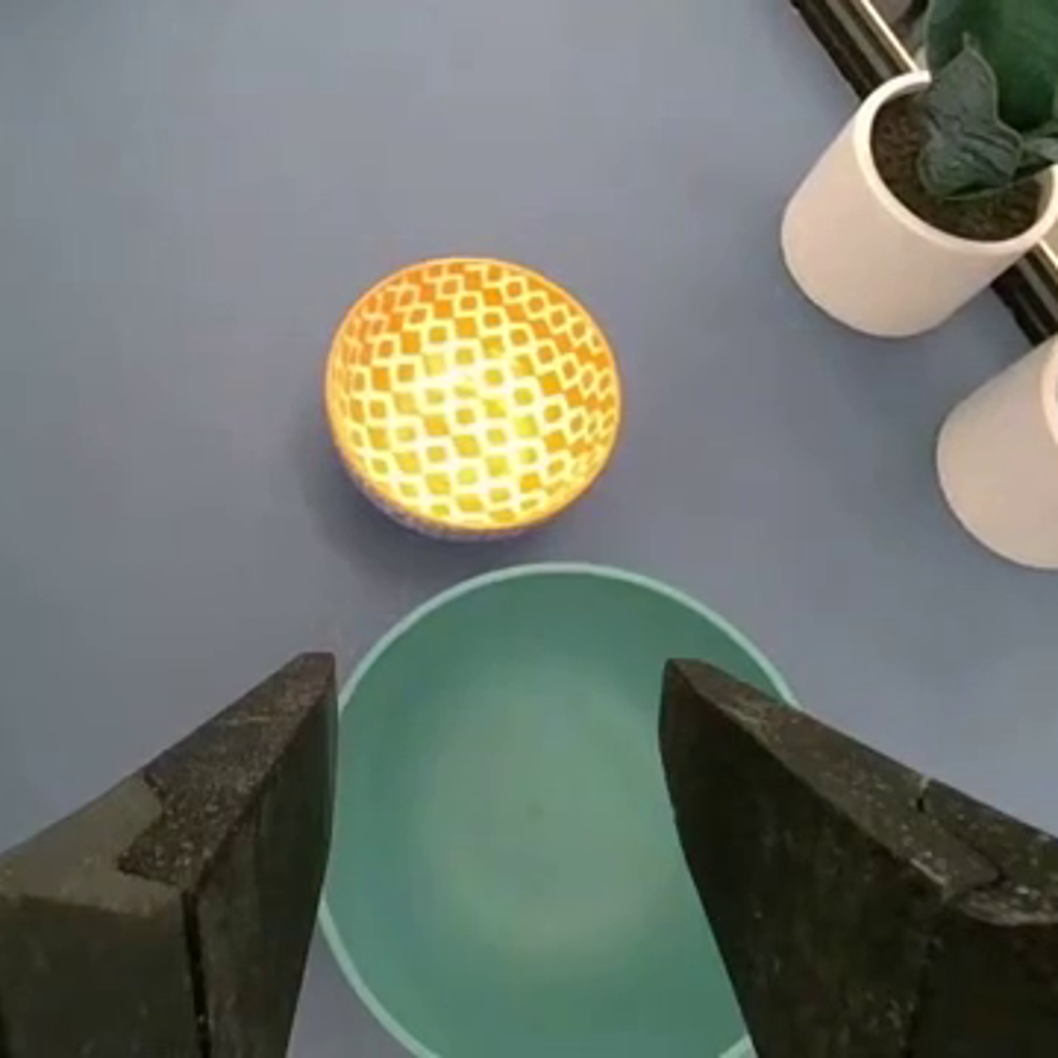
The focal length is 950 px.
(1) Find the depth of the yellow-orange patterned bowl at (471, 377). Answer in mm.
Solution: 390 mm
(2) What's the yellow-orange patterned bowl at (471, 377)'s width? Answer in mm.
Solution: 119 mm
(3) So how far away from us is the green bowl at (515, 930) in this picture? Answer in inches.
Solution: 12.5 in
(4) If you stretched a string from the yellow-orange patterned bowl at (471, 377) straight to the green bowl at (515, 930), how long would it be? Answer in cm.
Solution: 21.2 cm
